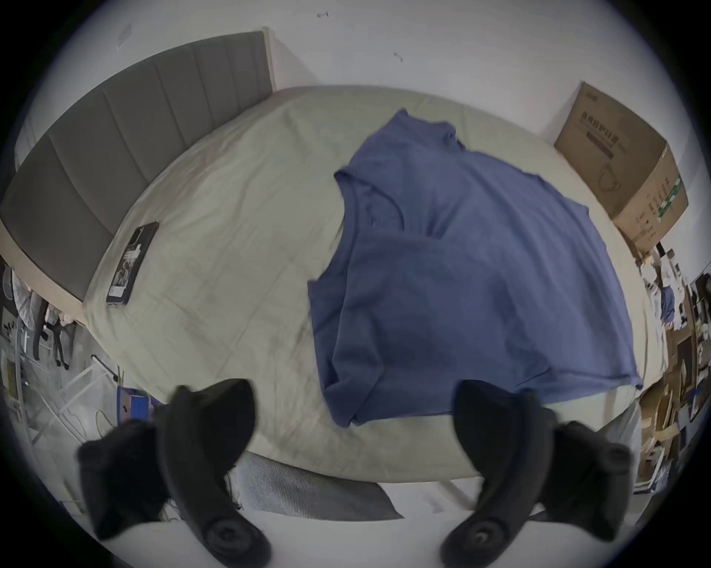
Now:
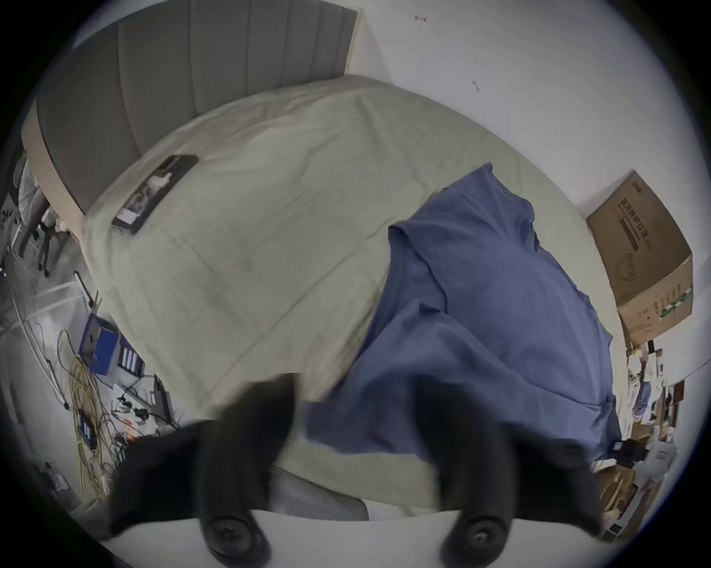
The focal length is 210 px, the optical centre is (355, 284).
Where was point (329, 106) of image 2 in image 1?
[258, 132]
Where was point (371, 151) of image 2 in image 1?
[299, 160]
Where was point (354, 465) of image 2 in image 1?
[333, 449]
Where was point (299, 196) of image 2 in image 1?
[240, 226]
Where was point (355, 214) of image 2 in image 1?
[289, 224]
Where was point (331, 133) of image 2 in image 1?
[262, 157]
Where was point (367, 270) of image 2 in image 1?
[306, 269]
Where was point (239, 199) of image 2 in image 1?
[196, 247]
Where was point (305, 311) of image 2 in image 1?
[259, 322]
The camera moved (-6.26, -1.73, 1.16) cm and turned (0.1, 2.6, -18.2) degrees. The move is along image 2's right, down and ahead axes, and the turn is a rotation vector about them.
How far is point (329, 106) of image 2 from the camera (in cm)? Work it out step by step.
Same point in image 1: (258, 132)
Lens distortion: too large to triangulate
Depth ≈ 36.2 cm
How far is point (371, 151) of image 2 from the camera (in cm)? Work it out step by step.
Same point in image 1: (299, 160)
Lens distortion: too large to triangulate
Depth ≈ 29.3 cm
